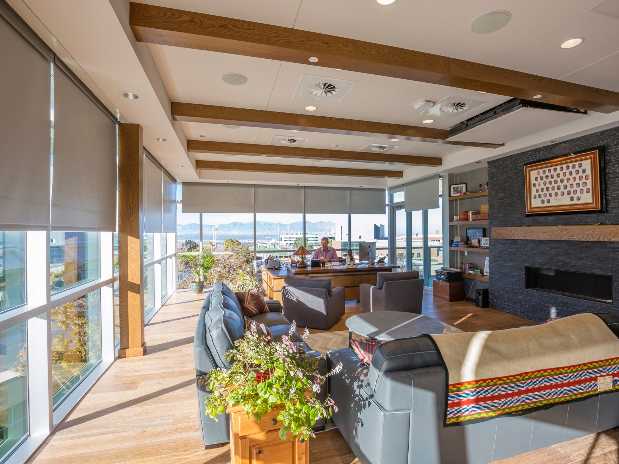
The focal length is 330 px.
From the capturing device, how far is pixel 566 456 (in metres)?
2.00

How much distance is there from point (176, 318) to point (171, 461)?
374cm

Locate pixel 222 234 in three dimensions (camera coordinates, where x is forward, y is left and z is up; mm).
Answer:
(8456, 2177, -68)

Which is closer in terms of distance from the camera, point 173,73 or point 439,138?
point 173,73

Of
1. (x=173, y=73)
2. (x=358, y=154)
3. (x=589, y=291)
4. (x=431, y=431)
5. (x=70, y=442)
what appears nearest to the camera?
(x=431, y=431)

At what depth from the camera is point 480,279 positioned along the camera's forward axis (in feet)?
20.6

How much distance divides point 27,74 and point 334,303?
4091 millimetres

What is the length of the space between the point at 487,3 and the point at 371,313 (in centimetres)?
290

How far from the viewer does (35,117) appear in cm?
226

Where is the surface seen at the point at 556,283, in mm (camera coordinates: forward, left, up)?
(4875, -3759, -780)

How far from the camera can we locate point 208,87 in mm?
3488

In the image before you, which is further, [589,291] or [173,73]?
[589,291]

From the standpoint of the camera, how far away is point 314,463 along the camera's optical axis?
6.63 ft

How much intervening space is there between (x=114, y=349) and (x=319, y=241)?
19.2 feet

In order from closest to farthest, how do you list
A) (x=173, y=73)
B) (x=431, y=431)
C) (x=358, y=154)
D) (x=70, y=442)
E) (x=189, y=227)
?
1. (x=431, y=431)
2. (x=70, y=442)
3. (x=173, y=73)
4. (x=358, y=154)
5. (x=189, y=227)

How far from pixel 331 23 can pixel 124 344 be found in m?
3.93

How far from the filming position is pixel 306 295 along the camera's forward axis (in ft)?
15.8

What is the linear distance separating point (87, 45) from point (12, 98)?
0.56 meters

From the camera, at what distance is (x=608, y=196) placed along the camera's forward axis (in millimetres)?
4089

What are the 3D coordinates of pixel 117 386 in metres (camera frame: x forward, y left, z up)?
(3.18, 1.78, -1.44)

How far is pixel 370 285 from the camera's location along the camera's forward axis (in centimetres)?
557

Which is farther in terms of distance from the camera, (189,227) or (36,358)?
(189,227)

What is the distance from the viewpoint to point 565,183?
15.0 ft
